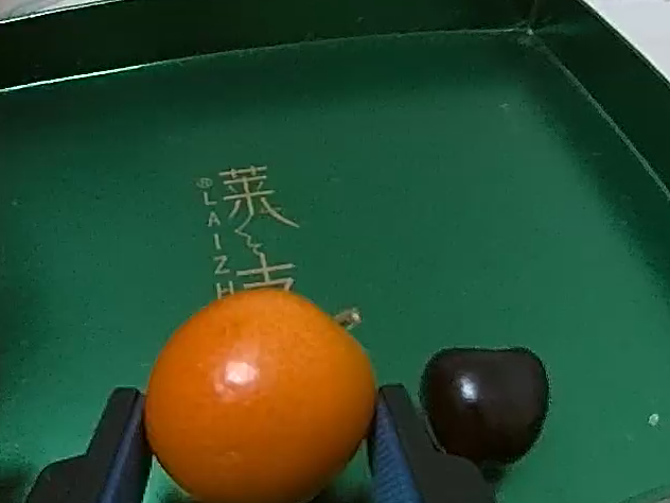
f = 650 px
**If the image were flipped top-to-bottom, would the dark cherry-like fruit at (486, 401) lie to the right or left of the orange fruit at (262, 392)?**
right

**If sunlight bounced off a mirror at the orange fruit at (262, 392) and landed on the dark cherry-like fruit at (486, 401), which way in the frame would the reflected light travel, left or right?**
right

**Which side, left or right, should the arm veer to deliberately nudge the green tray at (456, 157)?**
right

